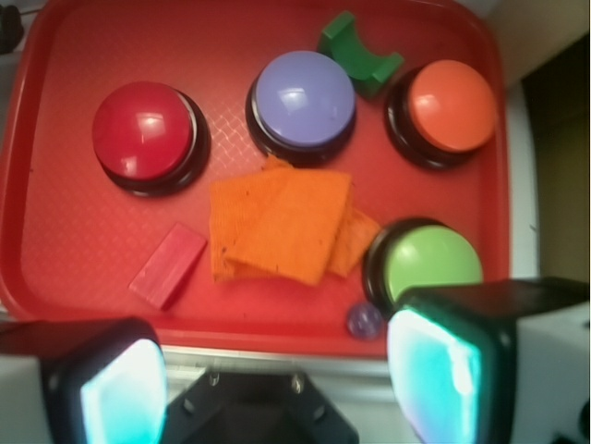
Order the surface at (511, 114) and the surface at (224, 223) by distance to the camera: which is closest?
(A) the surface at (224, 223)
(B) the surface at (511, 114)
(A) the surface at (224, 223)
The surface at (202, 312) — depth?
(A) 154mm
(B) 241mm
(B) 241mm
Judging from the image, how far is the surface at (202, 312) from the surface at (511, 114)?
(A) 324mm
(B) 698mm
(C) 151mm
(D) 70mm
(A) 324mm
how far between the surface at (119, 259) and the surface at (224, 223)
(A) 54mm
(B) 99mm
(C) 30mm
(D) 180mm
(B) 99mm
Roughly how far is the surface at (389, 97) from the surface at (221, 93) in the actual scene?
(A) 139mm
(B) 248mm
(A) 139mm
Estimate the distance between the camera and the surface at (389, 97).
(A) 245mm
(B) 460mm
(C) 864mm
(A) 245mm
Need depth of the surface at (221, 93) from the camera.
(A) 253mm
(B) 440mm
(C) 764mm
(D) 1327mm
(A) 253mm
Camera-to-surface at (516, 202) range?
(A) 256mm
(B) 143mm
(A) 256mm
